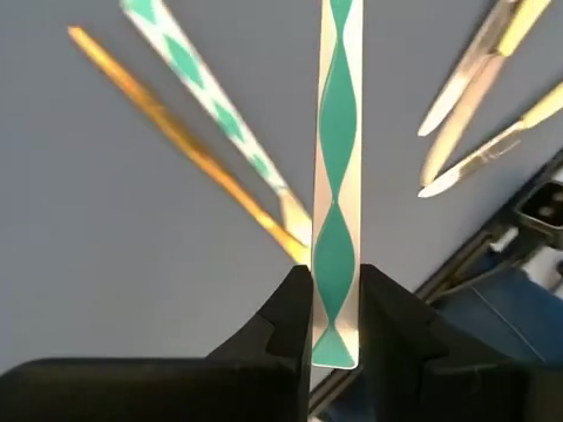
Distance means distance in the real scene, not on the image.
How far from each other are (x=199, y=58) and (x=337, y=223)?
0.458 ft

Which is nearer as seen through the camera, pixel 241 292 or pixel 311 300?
pixel 311 300

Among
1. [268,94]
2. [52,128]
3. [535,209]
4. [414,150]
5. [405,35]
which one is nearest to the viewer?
[52,128]

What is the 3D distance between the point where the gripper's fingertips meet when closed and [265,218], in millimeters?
129

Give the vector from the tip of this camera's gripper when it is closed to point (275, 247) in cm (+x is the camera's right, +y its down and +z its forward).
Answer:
(-1.9, 0.4, 13.9)

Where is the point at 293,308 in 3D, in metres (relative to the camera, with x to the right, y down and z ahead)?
(0.003, 0.020, 0.077)

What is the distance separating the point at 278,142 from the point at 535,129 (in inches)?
9.07

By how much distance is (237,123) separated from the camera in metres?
0.208

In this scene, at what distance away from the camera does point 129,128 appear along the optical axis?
0.192m

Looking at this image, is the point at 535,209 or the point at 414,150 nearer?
the point at 414,150

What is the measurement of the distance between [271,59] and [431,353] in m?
0.184

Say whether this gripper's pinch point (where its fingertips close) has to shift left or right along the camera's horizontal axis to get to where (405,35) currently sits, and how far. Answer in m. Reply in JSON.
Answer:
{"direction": "right", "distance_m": 0.063}

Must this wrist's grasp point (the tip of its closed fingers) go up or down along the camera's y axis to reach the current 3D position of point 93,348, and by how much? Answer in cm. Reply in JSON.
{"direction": "down", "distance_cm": 6.0}

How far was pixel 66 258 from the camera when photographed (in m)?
0.201

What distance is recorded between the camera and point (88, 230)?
0.658 feet

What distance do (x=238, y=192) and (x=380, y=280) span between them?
14.1 cm

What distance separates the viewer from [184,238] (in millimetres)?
222

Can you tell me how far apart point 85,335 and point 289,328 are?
19.4 cm

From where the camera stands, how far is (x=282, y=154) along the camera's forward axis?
22.8cm

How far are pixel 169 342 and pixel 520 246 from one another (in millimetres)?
273

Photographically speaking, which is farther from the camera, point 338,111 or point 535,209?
point 535,209

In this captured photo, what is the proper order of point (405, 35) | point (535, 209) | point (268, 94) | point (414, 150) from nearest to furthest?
point (268, 94), point (405, 35), point (414, 150), point (535, 209)

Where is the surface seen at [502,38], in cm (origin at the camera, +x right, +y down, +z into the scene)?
(15.4, -12.0, 25.7)

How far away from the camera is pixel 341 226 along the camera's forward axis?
0.094m

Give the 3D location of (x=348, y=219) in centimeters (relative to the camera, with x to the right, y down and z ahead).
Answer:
(1.7, 0.2, 9.3)

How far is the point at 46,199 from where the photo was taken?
18.8 cm

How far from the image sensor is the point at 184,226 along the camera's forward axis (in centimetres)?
21.9
